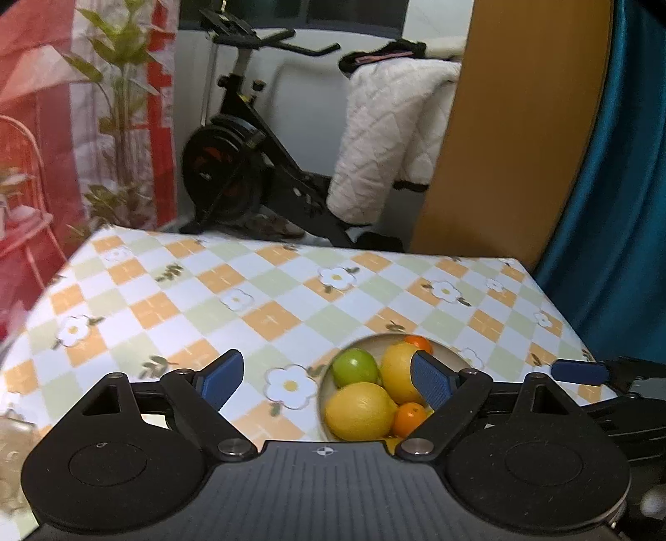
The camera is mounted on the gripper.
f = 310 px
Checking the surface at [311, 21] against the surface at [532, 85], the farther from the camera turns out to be the surface at [311, 21].
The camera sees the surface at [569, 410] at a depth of sixty-two millimetres.
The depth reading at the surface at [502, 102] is four hundred sixty-nine millimetres.
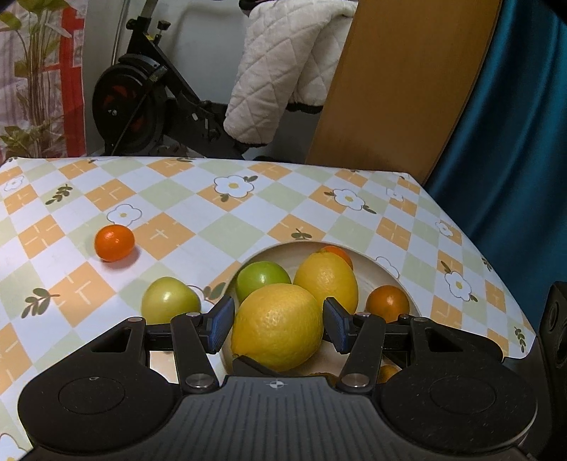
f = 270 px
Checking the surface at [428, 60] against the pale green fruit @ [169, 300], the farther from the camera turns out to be the surface at [428, 60].
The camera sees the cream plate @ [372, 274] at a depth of two hundred sixty-eight millimetres.
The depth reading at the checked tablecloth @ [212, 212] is three hundred eight millimetres.
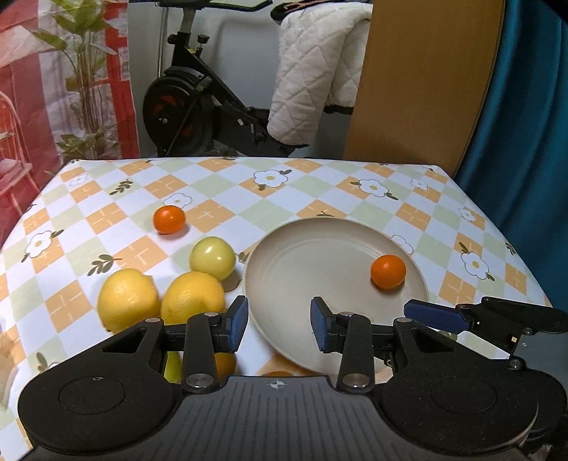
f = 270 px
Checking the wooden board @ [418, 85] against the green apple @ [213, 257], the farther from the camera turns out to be the wooden board.
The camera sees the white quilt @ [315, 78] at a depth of six hundred fifty-five millimetres.
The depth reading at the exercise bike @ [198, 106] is one thousand thirty-eight millimetres.
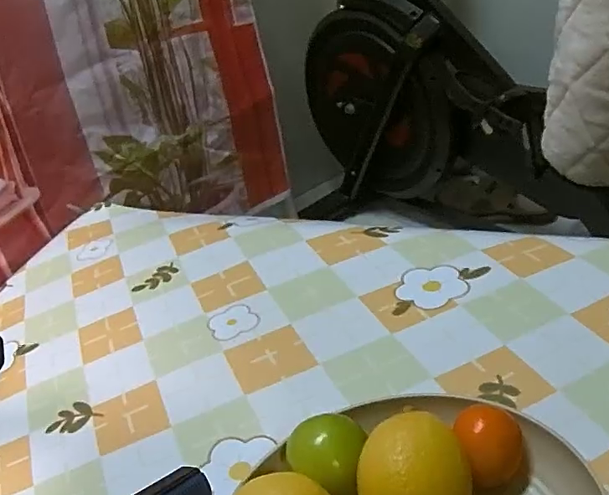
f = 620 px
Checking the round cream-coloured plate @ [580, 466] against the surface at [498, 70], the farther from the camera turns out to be the surface at [498, 70].
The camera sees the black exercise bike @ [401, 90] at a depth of one thousand two hundred sixty-five millimetres.
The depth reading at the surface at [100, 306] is five hundred forty-six millimetres.
